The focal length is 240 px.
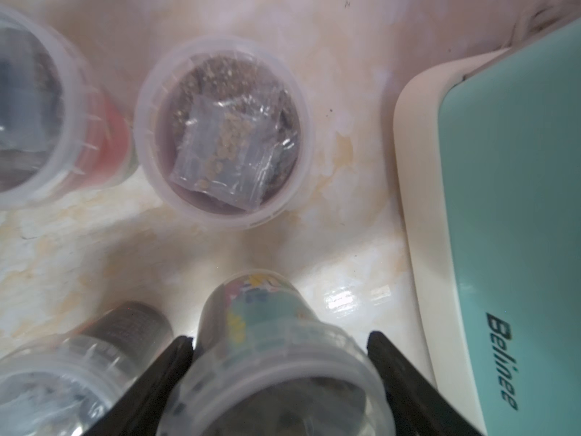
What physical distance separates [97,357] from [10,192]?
0.07 meters

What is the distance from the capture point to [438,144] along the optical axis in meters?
0.13

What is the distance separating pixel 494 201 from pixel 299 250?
0.347 feet

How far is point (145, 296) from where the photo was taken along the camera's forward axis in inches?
6.23

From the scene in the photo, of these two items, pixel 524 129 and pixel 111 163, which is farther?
pixel 111 163

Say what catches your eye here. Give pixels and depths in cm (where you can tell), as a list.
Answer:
- teal-labelled seed jar [261, 302]
- mint Belinee toaster [544, 189]: 9.0 cm

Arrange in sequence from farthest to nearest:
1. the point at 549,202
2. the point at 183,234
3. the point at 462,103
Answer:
the point at 183,234 → the point at 462,103 → the point at 549,202

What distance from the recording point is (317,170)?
0.17 meters

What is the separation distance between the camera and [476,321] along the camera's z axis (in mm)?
133

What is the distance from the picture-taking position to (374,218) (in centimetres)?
17.4

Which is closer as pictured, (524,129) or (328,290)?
(524,129)

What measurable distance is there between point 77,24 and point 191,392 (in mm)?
204

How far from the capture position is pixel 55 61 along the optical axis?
0.285ft

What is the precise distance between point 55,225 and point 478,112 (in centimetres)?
23.9

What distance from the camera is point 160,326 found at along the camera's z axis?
0.15 metres

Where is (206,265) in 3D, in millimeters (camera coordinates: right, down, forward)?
(-57, 29, 162)

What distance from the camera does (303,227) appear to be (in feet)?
0.55

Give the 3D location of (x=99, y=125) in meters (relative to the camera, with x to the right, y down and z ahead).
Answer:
(-0.081, -0.036, 0.099)
